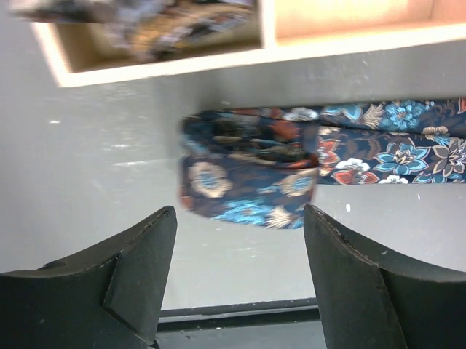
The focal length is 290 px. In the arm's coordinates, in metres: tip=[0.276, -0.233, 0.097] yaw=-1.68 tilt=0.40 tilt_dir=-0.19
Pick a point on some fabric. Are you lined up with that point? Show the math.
Fabric: at (250, 161)
Spot straight below the gripper: (237, 186)
Error right in the image ≈ 0.008 m
Error up in the image ≈ 0.017 m
Image right, in the arm's axes = (cos(yaw), sin(yaw)) = (cos(-1.68), sin(-1.68)) = (-0.109, -0.994)
Image up, in the arm's axes = (-sin(yaw), cos(yaw)) = (0.994, -0.109)
Move = error right × image right + error up × image up = 0.008 × (-0.109, -0.994) + 0.017 × (0.994, -0.109) = (0.016, -0.010) m
Goal = tip + move = (0.276, -0.233) + (0.016, -0.010) = (0.292, -0.243) m
Distance to move = √(0.016² + (-0.010)²) = 0.019 m
Lined up (within 0.02 m)? 0.019 < 0.02, so yes
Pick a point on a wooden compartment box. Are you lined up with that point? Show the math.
Wooden compartment box: at (290, 29)
Spot straight below the gripper: (237, 186)
Error right in the image ≈ 0.037 m
Error up in the image ≈ 0.086 m
Image right, in the arm's axes = (cos(yaw), sin(yaw)) = (cos(-1.68), sin(-1.68)) = (-0.109, -0.994)
Image up, in the arm's axes = (-sin(yaw), cos(yaw)) = (0.994, -0.109)
Move = error right × image right + error up × image up = 0.037 × (-0.109, -0.994) + 0.086 × (0.994, -0.109) = (0.081, -0.046) m
Goal = tip + move = (0.276, -0.233) + (0.081, -0.046) = (0.357, -0.279) m
Distance to move = √(0.081² + (-0.046)²) = 0.093 m
Lined up (within 0.02 m)? 0.093 ≥ 0.02, so no
